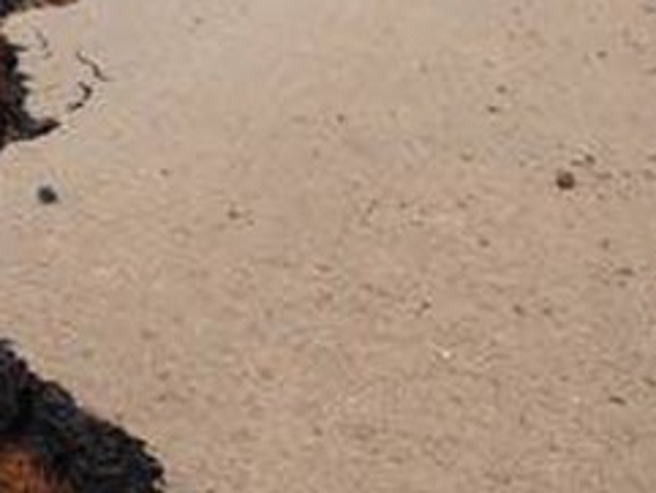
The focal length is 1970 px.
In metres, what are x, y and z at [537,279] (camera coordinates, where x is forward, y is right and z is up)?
(3.11, 0.33, -0.05)

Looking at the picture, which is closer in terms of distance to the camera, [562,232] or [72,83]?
[562,232]

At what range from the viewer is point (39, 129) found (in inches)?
157

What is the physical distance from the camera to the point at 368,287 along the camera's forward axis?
305 centimetres

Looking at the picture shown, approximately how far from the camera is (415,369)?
2698 millimetres

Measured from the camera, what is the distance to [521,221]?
3.43m

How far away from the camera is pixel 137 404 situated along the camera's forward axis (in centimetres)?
252

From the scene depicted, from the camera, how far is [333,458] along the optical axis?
2381 millimetres

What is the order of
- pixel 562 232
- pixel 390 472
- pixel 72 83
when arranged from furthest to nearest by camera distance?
1. pixel 72 83
2. pixel 562 232
3. pixel 390 472

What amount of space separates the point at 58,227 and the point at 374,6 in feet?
7.62

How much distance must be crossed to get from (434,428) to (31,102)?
1.94m

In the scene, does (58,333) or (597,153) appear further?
(597,153)

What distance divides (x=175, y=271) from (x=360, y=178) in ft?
2.22

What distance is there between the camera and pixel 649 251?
3.28 m

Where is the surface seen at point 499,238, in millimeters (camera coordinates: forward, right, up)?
(3326, 291, 14)

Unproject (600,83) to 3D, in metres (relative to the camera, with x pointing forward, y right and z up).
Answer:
(4.61, 0.64, 0.39)

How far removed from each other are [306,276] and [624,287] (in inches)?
19.7

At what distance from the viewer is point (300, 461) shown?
2.37m

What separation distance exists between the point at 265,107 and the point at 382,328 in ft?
4.53

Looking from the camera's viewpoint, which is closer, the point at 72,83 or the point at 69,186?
the point at 69,186

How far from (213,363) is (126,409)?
215 mm

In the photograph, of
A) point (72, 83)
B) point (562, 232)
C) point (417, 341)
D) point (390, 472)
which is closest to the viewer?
point (390, 472)

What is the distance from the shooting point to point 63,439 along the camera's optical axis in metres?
2.47
